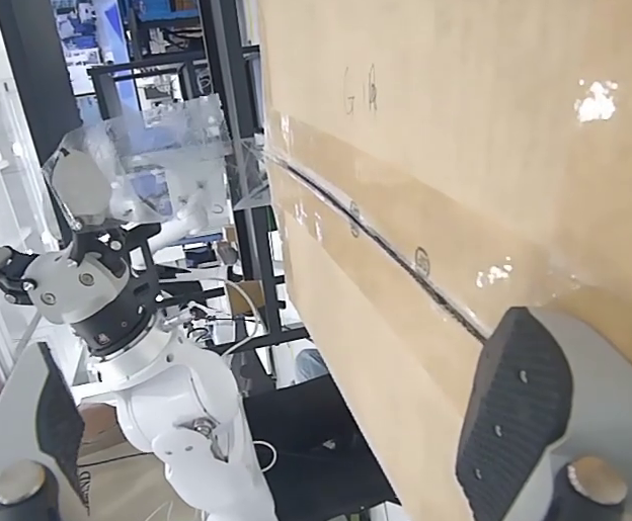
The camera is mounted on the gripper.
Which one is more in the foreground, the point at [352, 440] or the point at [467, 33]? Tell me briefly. The point at [467, 33].
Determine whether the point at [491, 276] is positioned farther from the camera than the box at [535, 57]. yes
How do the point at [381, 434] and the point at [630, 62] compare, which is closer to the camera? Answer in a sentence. The point at [630, 62] is closer.
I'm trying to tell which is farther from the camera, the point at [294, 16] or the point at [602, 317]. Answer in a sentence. The point at [294, 16] is further.
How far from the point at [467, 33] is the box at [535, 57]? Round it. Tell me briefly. About 2 centimeters, straight-line.
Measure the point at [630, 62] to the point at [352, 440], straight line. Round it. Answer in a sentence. They're about 107 centimeters apart.
